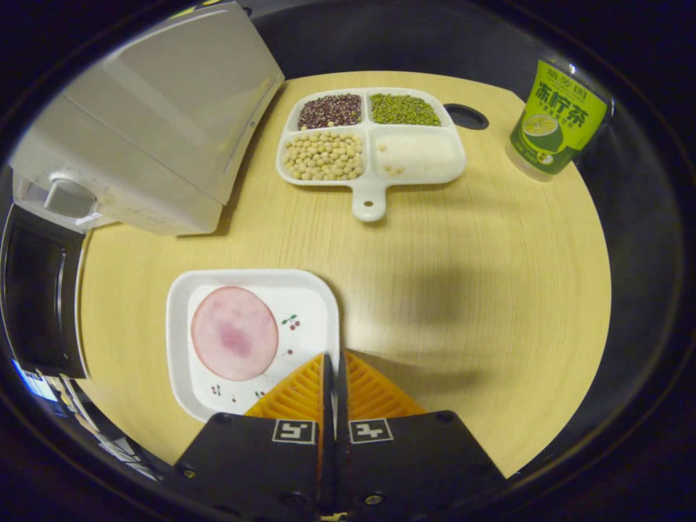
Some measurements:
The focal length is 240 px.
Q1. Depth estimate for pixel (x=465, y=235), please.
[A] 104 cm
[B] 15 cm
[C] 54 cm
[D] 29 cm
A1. B

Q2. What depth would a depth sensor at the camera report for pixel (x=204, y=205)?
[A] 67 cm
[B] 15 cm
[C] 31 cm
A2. B

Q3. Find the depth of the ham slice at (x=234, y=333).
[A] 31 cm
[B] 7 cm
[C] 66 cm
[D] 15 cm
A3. D

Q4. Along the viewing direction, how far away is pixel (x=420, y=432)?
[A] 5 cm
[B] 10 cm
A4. A

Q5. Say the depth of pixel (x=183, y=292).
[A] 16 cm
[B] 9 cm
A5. A

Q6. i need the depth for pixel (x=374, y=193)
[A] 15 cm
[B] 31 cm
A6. A

